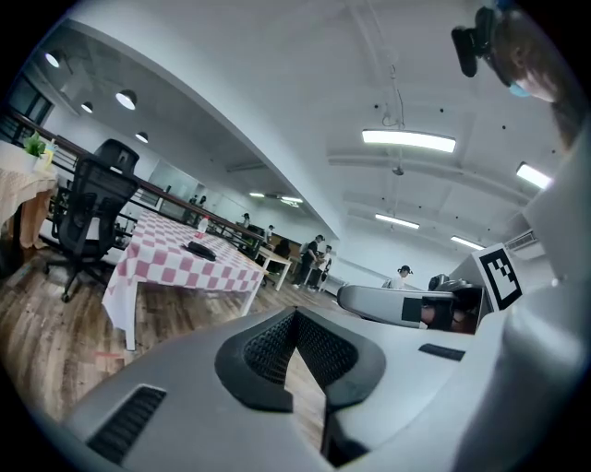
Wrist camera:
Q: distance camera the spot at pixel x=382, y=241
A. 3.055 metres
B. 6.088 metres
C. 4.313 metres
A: C
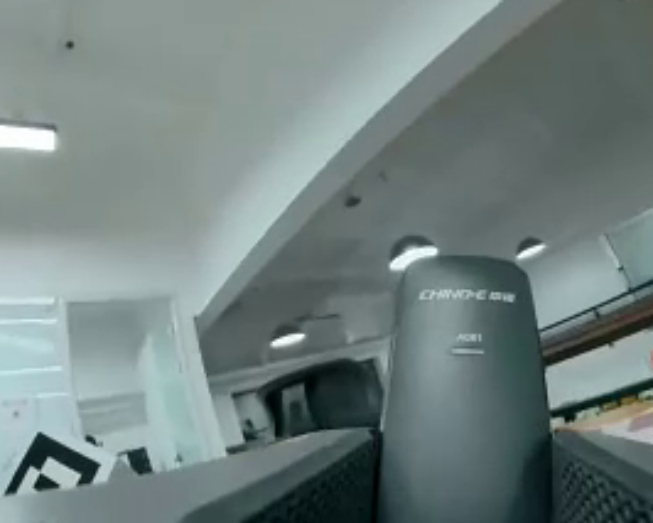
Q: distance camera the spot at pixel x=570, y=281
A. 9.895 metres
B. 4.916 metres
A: B
